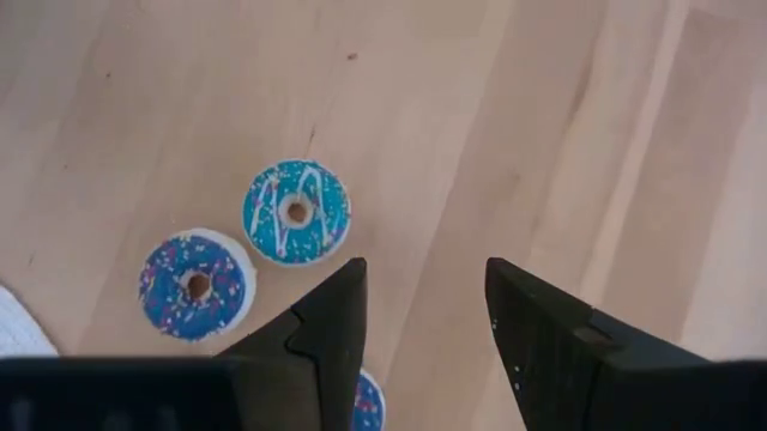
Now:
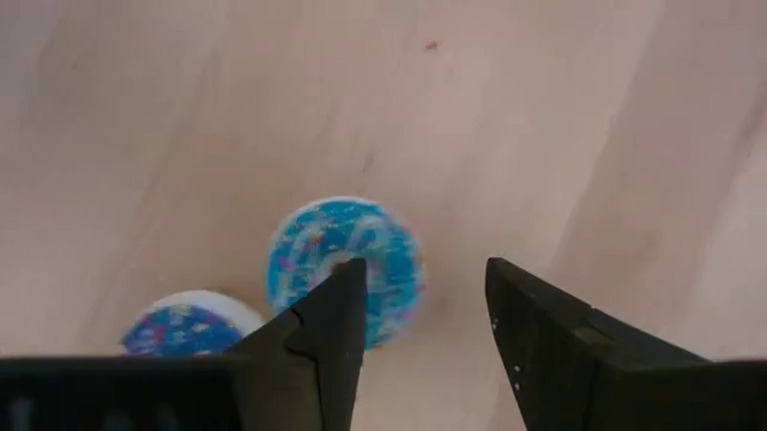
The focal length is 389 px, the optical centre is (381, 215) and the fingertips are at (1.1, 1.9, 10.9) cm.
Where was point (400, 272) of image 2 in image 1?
[332, 204]
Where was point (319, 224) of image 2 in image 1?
[277, 175]
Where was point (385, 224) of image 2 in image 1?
[321, 173]
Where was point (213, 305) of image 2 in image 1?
[208, 236]
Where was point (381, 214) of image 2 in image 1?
[319, 167]
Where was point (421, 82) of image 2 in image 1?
[345, 80]
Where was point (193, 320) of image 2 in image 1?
[196, 244]
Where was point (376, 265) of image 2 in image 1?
[315, 201]
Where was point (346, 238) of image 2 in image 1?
[296, 184]
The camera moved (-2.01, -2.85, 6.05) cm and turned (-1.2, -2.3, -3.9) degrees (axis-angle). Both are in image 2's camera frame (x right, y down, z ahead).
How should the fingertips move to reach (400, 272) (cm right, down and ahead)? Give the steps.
Same point in image 1: (332, 204)
Lens distortion: small
With the camera's turn undone = (332, 204) rotated by (1.2, 2.3, 3.9) degrees = (349, 193)
Parallax in y = 193 - 272 = -79 px
Pixels from centre = 193 - 215 = -22 px
Depth = (focal length * move down - pixels from centre * move ahead) / parallax = (389 * (-2.85) - (-22) * 6.05) / (-79) = (-1108.65 - (-133.1)) / (-79) = -975.55 / (-79) = 12.3 cm
Right of the camera = (x - centre x) * depth / focal length = (400 - 381) * 12.3 / 389 = 0.6 cm
Down from the camera = (y - centre y) * depth / focal length = (272 - 215) * 12.3 / 389 = 1.8 cm
Offset = (right, down, depth) - fingertips = (0.6, 1.8, 12.3) - (1.1, 1.9, 10.9) = (-0.5, -0.1, 1.4) cm
Between the fingers? maybe
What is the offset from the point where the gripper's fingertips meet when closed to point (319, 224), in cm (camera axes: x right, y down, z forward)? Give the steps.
Same point in image 1: (277, 175)
Lens distortion: small
With the camera's turn undone = (277, 175) rotated by (1.2, 2.3, 3.9) degrees = (297, 161)
Parallax in y = 161 - 224 = -63 px
Pixels from centre = 161 - 215 = -54 px
Depth = (focal length * move down - pixels from centre * move ahead) / parallax = (389 * (-2.85) - (-54) * 6.05) / (-63) = (-1108.65 - (-326.7)) / (-63) = -781.95 / (-63) = 12.4 cm
Right of the camera = (x - centre x) * depth / focal length = (319 - 381) * 12.4 / 389 = -2.0 cm
Down from the camera = (y - centre y) * depth / focal length = (224 - 215) * 12.4 / 389 = 0.3 cm
Offset = (right, down, depth) - fingertips = (-2.0, 0.3, 12.4) - (1.1, 1.9, 10.9) = (-3.1, -1.6, 1.5) cm
Between the fingers? no
